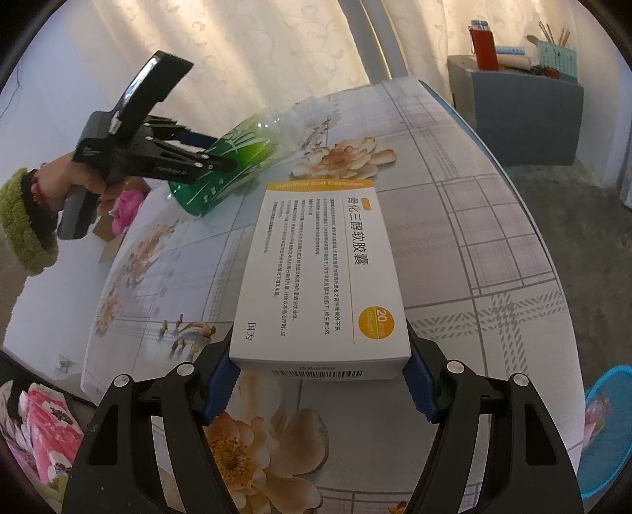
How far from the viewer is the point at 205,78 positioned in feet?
2.41

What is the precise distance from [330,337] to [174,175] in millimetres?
181

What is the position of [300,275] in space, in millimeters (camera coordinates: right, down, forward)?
(-10, 7, 105)

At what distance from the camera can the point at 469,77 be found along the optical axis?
0.49 meters

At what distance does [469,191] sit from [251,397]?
198mm

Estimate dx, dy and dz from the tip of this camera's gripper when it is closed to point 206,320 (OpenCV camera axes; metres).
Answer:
(-0.092, 0.011, 0.039)

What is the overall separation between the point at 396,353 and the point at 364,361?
1.2cm

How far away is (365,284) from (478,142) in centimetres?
18.9

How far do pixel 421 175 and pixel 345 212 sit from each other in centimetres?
9.3

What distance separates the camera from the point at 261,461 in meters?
0.09

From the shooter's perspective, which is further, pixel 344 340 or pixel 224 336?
pixel 224 336

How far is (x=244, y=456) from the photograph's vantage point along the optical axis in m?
0.10

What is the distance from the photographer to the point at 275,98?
81.7cm

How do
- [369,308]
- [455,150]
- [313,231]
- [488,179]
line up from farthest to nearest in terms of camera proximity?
[455,150] → [488,179] → [313,231] → [369,308]

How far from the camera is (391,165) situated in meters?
0.19

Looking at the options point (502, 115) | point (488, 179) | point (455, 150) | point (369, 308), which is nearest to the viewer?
point (369, 308)

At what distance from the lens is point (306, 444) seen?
0.308 ft

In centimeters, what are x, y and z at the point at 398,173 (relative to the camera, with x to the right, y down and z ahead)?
(6.2, -7.0, 18.5)

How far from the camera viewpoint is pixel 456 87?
0.63 meters

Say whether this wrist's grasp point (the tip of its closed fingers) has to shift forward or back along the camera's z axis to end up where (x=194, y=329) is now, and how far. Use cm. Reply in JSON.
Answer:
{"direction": "forward", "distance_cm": 3.9}

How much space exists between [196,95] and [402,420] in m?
1.25

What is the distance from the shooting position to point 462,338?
0.10 m

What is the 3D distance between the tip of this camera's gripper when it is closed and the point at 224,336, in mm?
77

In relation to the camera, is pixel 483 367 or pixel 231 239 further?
pixel 231 239

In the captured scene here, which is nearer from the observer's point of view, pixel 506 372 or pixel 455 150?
pixel 506 372

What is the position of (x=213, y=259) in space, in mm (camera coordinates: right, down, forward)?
(-103, 0, 211)

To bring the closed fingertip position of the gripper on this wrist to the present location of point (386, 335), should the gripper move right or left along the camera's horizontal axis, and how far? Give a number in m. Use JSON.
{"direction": "right", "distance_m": 0.023}
